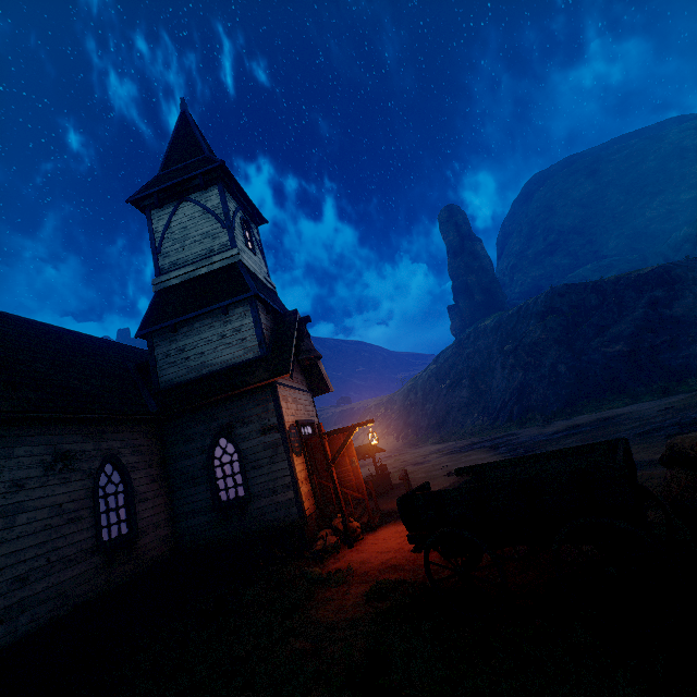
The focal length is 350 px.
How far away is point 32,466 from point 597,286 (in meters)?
43.1

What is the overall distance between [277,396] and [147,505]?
457cm

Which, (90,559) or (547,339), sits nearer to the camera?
(90,559)

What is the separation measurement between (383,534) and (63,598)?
7.22 metres

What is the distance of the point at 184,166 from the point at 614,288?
120 ft

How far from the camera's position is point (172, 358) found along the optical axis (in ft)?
38.0

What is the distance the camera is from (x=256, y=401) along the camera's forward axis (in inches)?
420

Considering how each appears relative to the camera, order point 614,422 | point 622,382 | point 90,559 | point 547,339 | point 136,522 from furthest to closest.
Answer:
1. point 547,339
2. point 622,382
3. point 614,422
4. point 136,522
5. point 90,559

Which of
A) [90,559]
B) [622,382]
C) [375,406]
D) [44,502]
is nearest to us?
[44,502]

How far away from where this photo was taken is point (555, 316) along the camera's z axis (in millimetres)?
36812

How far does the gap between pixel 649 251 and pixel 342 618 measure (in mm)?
82741

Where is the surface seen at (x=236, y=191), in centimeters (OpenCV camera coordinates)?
(-460, -648, 1436)

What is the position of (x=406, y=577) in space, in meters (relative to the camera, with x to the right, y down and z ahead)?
(1.08, 4.27, 6.49)

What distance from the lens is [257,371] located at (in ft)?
33.9

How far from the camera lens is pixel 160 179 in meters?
13.9

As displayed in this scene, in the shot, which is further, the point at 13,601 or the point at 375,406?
the point at 375,406

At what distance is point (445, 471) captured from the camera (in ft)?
56.0

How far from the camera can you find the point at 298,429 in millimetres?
11430

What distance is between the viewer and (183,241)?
42.5ft

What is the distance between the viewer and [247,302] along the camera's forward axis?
37.7 ft

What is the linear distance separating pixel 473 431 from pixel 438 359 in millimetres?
28116

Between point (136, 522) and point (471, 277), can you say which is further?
point (471, 277)

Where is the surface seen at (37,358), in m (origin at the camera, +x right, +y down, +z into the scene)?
(-8.75, 0.29, 9.81)
